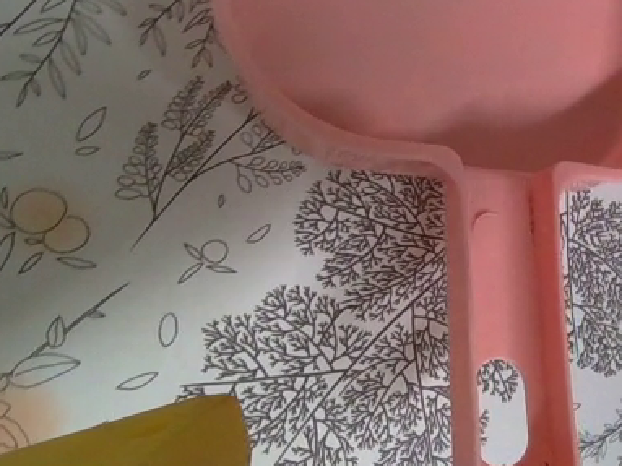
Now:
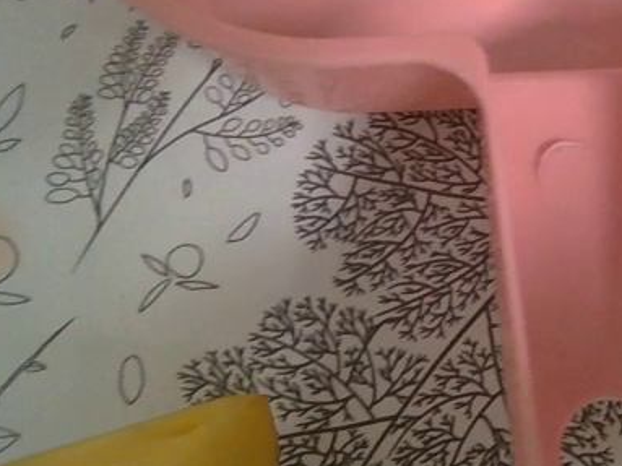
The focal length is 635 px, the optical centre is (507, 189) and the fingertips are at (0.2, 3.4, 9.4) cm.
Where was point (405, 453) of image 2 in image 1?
[350, 394]
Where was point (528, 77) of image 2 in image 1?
[475, 171]
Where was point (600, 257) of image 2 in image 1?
[503, 283]
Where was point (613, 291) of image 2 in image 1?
[508, 302]
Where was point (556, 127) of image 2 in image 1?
[486, 204]
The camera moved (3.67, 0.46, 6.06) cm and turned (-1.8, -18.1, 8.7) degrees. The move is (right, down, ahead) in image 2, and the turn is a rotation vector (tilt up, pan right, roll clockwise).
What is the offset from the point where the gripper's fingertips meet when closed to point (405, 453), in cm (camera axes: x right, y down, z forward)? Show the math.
Same point in image 1: (350, 394)
Lens distortion: small
With the camera's turn undone = (350, 394) rotated by (1.8, 18.1, -8.7) degrees = (584, 374)
Disparity in x = 584 - 405 = 179 px
Pixels from centre = 584 - 507 = 77 px
Depth = (focal length * move right - pixels from centre * move ahead) / disparity = (635 * 3.67 - 77 * 6.06) / 179 = (2330.45 - 466.62) / 179 = 1863.83 / 179 = 10.4 cm
Right of the camera = (x - centre x) * depth / focal length = (405 - 507) * 10.4 / 635 = -1.7 cm
Down from the camera = (y - centre y) * depth / focal length = (453 - 189) * 10.4 / 635 = 4.3 cm
Offset = (right, down, depth) - fingertips = (-1.7, 4.3, 10.4) - (0.2, 3.4, 9.4) = (-1.9, 0.9, 1.0) cm
Between the fingers? maybe
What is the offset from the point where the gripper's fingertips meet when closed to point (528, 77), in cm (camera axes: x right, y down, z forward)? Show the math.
Same point in image 1: (475, 171)
Lens distortion: small
With the camera's turn undone = (475, 171) rotated by (1.8, 18.1, -8.7) degrees = (675, 140)
Disparity in x = 675 - 528 = 147 px
Pixels from centre = 675 - 507 = 168 px
Depth = (focal length * move right - pixels from centre * move ahead) / disparity = (635 * 3.67 - 168 * 6.06) / 147 = (2330.45 - 1018.08) / 147 = 1312.37 / 147 = 8.9 cm
Right of the camera = (x - centre x) * depth / focal length = (528 - 507) * 8.9 / 635 = 0.3 cm
Down from the camera = (y - centre y) * depth / focal length = (77 - 189) * 8.9 / 635 = -1.6 cm
Offset = (right, down, depth) - fingertips = (0.3, -1.6, 8.9) - (0.2, 3.4, 9.4) = (0.1, -5.0, -0.5) cm
Between the fingers? no
